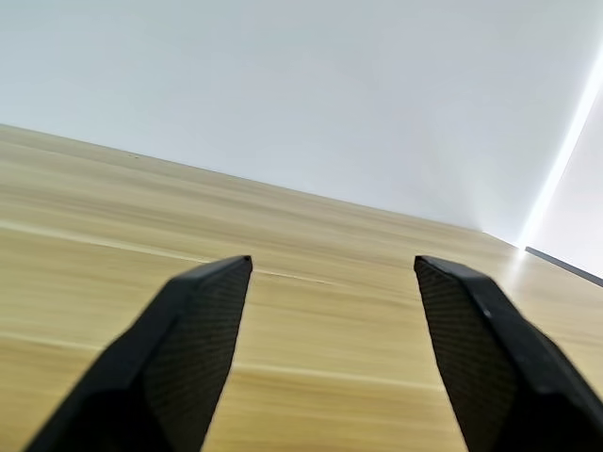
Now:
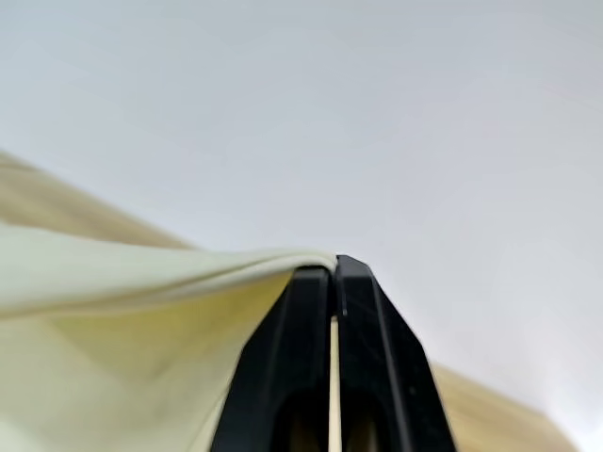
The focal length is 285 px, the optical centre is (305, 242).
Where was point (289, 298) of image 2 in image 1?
on the gripper
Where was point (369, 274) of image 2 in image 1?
on the gripper
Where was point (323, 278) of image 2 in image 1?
on the gripper
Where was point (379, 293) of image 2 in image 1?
on the gripper
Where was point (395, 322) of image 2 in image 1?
on the gripper
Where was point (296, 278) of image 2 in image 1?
on the gripper
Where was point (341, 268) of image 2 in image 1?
on the gripper
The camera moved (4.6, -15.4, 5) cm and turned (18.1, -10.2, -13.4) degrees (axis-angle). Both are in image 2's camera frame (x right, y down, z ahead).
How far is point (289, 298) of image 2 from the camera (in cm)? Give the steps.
Match in image 1: it moves with the camera, so can't triangulate
Depth: about 7.1 cm
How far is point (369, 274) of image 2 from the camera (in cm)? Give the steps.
Match in image 1: it moves with the camera, so can't triangulate
Depth: about 7.8 cm
